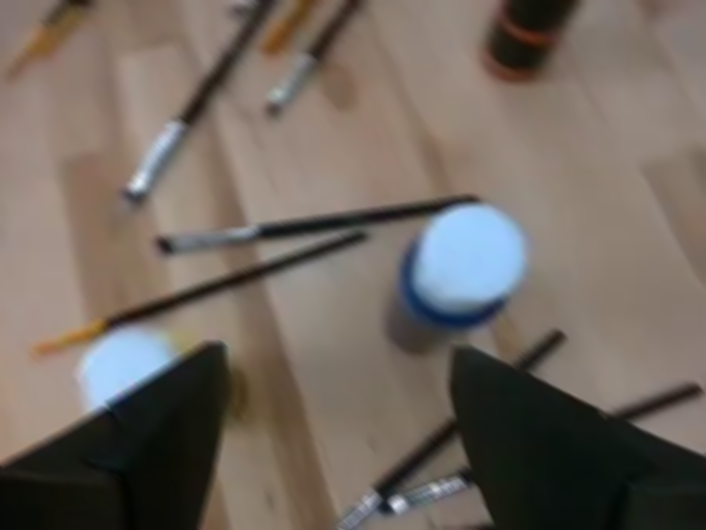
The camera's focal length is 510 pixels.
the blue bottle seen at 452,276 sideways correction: right by 1.2 inches
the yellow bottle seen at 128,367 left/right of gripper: left
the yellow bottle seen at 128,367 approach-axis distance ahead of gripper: 0.9 inches
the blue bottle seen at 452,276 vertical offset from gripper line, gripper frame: up by 0.5 inches
